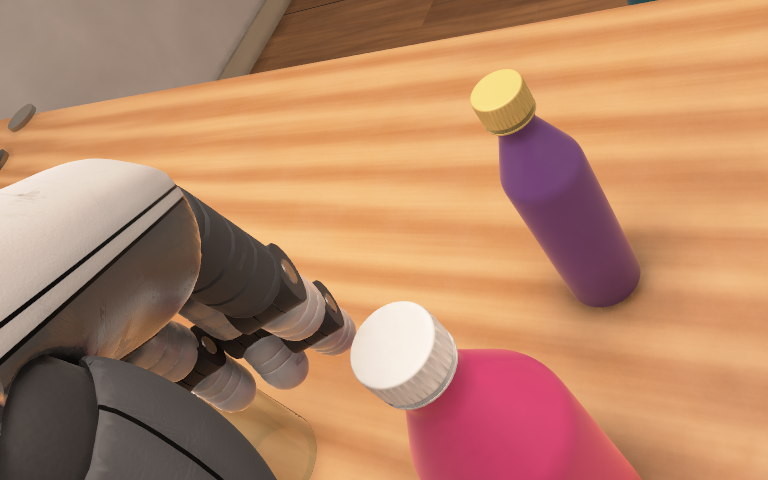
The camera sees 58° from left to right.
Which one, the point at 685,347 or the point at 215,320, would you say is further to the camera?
the point at 685,347

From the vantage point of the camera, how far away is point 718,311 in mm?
383

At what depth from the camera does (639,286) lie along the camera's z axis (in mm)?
416

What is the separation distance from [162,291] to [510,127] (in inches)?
8.40

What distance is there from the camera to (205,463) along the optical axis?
0.335ft

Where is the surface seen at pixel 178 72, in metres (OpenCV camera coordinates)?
(-0.779, -0.635, 2.645)

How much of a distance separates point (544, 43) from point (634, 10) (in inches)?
2.90

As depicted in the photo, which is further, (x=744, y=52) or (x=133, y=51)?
(x=133, y=51)

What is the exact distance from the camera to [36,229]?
0.112m

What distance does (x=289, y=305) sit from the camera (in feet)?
0.735

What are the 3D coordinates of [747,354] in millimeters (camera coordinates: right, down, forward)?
(189, 59, 362)

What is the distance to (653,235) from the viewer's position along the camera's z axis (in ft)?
1.410

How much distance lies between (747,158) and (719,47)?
10.4 cm

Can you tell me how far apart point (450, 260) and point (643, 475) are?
0.201 meters

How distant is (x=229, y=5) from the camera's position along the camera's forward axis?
2828 mm

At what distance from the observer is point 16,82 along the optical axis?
2.179 meters

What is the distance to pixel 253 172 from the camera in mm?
709

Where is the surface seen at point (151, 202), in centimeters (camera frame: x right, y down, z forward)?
(-4.9, -0.8, 14.8)

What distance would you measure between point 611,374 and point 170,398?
0.335m

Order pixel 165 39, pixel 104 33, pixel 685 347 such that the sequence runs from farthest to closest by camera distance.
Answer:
pixel 165 39, pixel 104 33, pixel 685 347

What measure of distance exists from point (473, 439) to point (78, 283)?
0.542 ft

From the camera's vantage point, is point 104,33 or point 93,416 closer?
point 93,416

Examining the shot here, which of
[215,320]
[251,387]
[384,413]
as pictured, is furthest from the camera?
[384,413]
